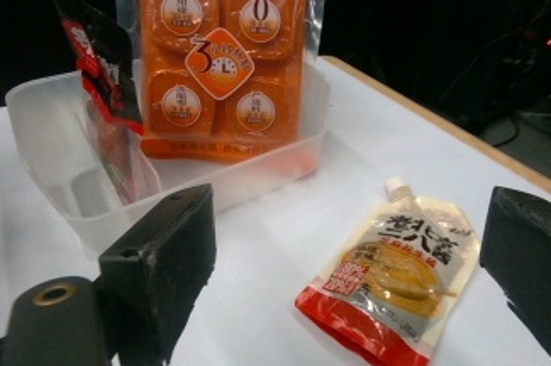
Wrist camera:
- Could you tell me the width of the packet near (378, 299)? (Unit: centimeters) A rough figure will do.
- Approximately 9cm.
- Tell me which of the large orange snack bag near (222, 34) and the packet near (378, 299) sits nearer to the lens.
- The packet is nearer.
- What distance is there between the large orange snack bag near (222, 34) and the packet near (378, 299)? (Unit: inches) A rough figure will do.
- I get 10in.
